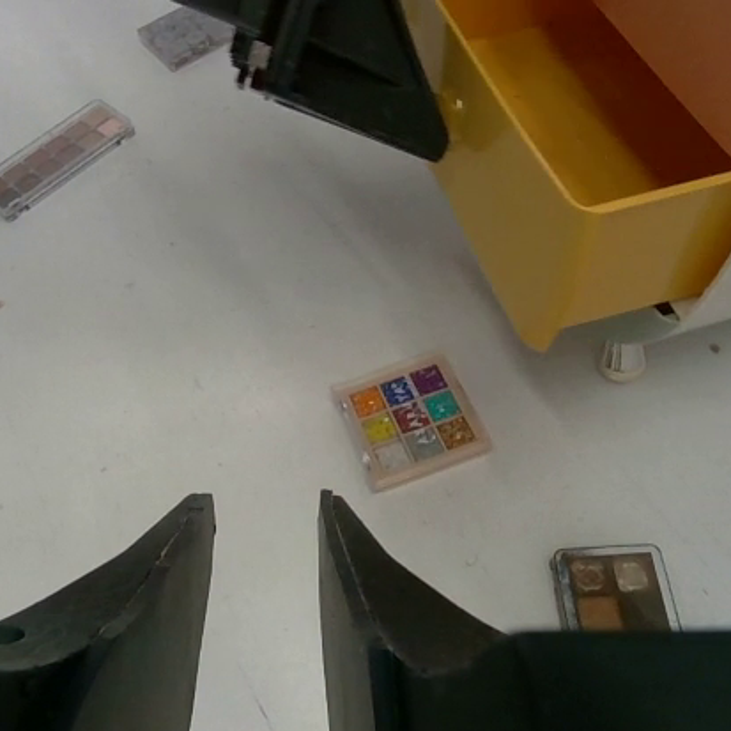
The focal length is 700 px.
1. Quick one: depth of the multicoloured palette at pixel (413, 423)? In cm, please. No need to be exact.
40
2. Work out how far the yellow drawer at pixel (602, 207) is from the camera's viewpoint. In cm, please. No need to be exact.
24
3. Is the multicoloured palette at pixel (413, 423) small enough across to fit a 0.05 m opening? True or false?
false
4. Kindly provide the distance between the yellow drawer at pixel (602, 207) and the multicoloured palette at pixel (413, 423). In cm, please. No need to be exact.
18
